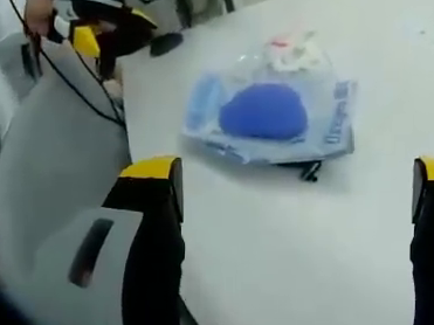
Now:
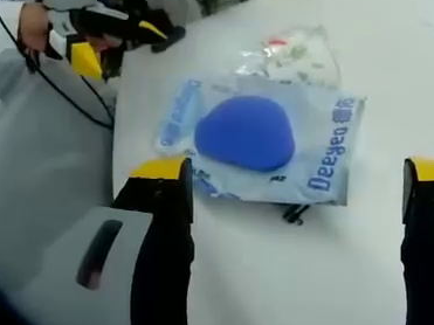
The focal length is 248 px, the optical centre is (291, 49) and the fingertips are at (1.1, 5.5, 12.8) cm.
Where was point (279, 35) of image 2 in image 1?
[278, 38]
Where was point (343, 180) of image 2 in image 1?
[350, 135]
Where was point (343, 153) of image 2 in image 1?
[346, 117]
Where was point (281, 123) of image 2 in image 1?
[295, 101]
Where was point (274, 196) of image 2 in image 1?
[297, 155]
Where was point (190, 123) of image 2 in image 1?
[213, 109]
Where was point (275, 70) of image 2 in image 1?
[280, 66]
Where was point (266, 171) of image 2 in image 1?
[285, 138]
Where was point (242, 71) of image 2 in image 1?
[250, 68]
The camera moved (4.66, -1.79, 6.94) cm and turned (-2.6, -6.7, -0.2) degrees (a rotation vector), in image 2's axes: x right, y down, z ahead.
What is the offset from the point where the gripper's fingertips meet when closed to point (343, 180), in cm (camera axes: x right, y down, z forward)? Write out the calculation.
Same point in image 1: (350, 135)
Lens distortion: too large to triangulate
Depth ≈ 15.2 cm
Right of the camera ≈ 3.6 cm
Down from the camera ≈ 9.1 cm
From the fingertips = (right, down, depth) - fingertips = (3.6, 9.1, 15.2) - (1.1, 5.5, 12.8) = (2.5, 3.6, 2.4) cm
Between the fingers? no
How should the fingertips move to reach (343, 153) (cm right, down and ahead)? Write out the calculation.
Same point in image 1: (346, 117)
Lens distortion: too large to triangulate
Depth ≈ 16.9 cm
Right of the camera ≈ 3.8 cm
Down from the camera ≈ 7.7 cm
From the fingertips = (right, down, depth) - fingertips = (3.8, 7.7, 16.9) - (1.1, 5.5, 12.8) = (2.7, 2.2, 4.1) cm
Between the fingers? no
